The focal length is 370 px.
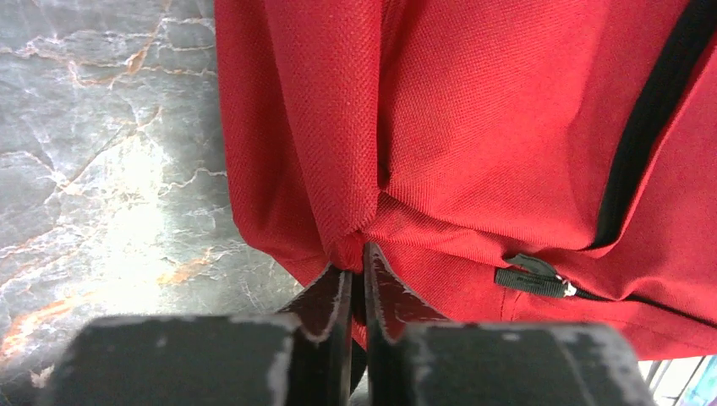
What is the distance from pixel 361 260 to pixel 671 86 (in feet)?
0.614

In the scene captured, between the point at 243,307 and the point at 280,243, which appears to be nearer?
the point at 280,243

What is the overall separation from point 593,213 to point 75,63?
0.247 metres

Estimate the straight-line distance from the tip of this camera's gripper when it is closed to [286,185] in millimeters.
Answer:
40

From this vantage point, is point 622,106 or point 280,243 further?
point 622,106

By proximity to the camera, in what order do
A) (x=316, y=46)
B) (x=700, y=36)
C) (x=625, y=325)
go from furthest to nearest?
(x=625, y=325) → (x=700, y=36) → (x=316, y=46)

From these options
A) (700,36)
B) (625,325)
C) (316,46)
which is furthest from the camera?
(625,325)

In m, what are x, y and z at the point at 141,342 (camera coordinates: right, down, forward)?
(-0.020, 0.012, 0.032)

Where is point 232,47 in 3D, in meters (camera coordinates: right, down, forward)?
(-0.048, -0.058, 0.134)

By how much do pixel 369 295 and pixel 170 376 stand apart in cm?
6.5

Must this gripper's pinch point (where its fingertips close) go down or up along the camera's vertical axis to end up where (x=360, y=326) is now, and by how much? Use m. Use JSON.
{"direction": "down", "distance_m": 0.023}

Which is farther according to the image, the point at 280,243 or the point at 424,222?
the point at 424,222

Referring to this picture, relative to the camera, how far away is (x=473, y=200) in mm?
171

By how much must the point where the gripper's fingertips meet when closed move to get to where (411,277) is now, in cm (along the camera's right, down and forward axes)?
(2.6, 2.0, 4.1)

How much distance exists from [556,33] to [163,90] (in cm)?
16.1

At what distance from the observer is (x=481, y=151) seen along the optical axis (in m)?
0.161

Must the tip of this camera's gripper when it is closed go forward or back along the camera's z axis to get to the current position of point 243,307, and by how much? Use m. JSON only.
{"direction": "forward", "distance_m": 0.029}

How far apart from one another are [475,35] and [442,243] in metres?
0.097

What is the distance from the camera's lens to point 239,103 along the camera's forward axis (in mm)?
139

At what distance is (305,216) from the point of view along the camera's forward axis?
15.0 centimetres

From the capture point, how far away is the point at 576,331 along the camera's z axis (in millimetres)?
33

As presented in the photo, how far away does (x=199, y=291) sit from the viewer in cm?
16.7

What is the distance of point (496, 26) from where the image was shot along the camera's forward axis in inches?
5.39

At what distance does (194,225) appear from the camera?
0.518 feet

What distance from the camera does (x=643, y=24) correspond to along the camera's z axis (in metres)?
0.176

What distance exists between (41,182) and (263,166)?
79mm

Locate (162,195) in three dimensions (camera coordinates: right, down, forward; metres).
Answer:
(-0.083, -0.003, 0.150)
